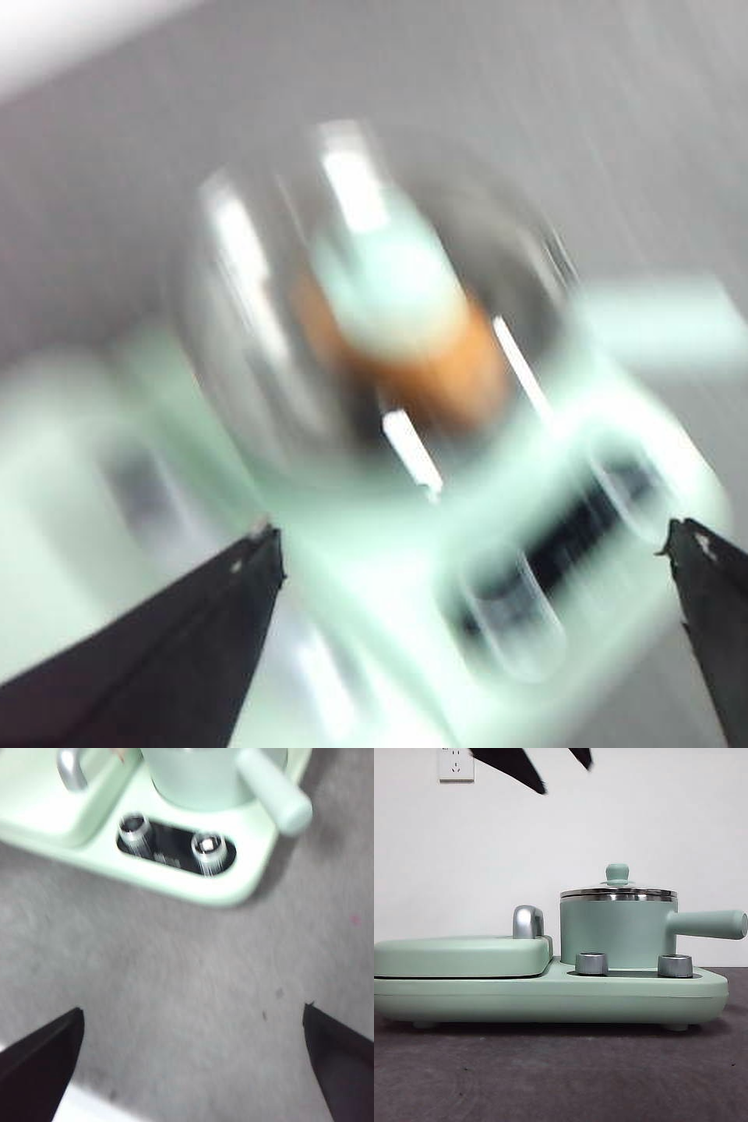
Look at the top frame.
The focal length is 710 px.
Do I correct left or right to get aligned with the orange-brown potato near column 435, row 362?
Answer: Left.
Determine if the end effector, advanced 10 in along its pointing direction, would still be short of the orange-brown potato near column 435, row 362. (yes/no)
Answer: No.
